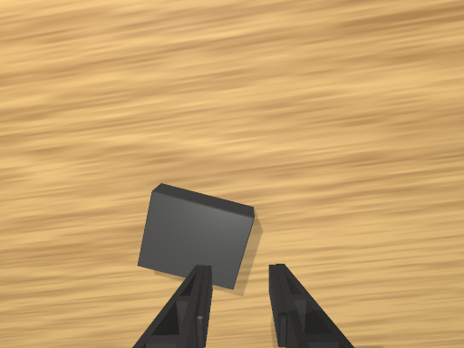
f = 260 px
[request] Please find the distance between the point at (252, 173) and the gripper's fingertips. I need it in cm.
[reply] Measured from the fingertips, the point at (252, 173) is 11.9 cm away.
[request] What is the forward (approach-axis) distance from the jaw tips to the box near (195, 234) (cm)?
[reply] Along the tool axis, the box near (195, 234) sits beyond the tool tip by 9.3 cm.
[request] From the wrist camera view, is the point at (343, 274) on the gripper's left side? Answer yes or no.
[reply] No.
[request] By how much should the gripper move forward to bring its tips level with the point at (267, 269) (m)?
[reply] Projected onto the approach axis, the distance from the fingertips to the point at (267, 269) comes to 0.115 m.
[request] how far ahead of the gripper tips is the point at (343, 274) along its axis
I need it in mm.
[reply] Along where the gripper points, the separation between its tips and the point at (343, 274) is 113 mm.
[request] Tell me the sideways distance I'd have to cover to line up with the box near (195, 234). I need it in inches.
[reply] Compared with the fingertips, the box near (195, 234) sits off to the side by 1.3 in to the left.
